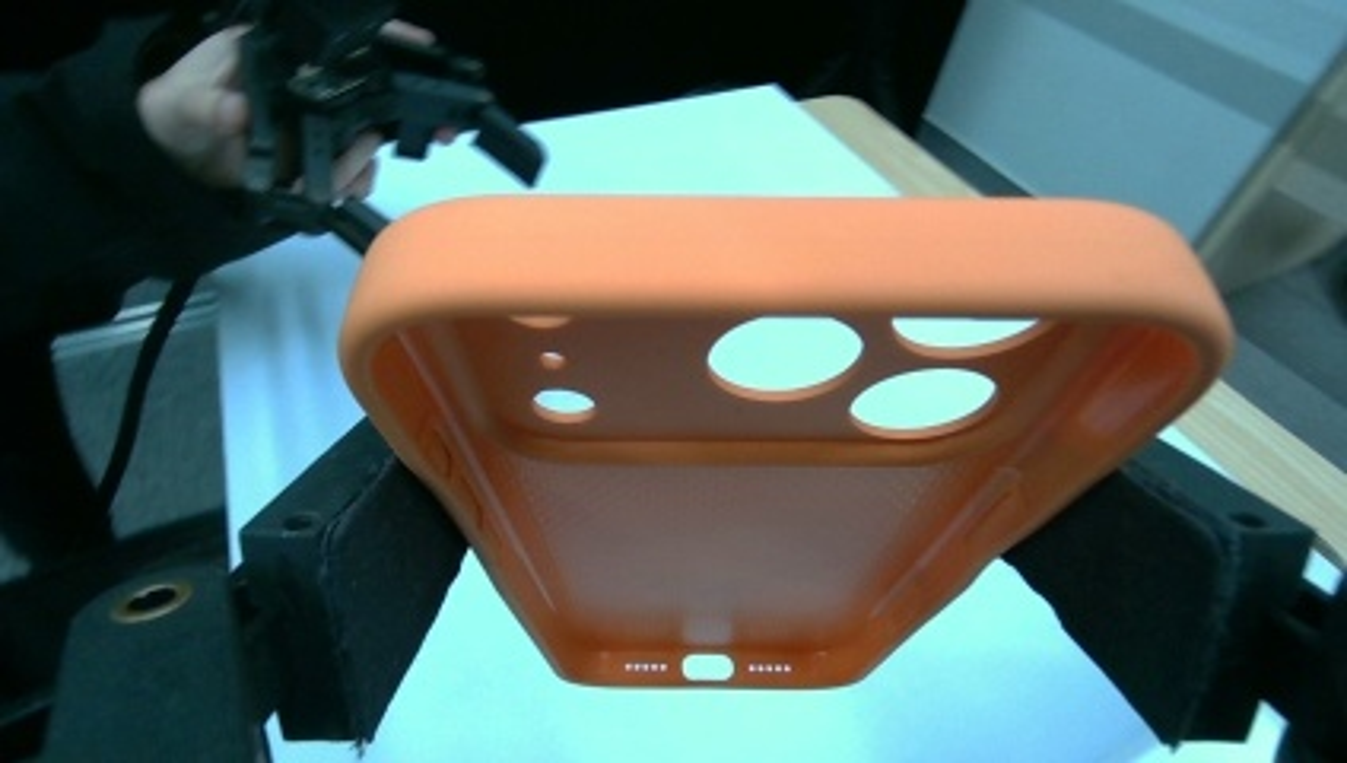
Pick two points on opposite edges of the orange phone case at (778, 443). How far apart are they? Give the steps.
Physical span ≈ 7.0 cm
Edge pixels: (388, 439), (1137, 447)
Apparent span = √((1137 − 388)² + (447 − 439)²) = 749 px
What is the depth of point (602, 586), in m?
0.127
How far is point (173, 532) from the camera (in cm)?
49.3
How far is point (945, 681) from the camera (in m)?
0.299
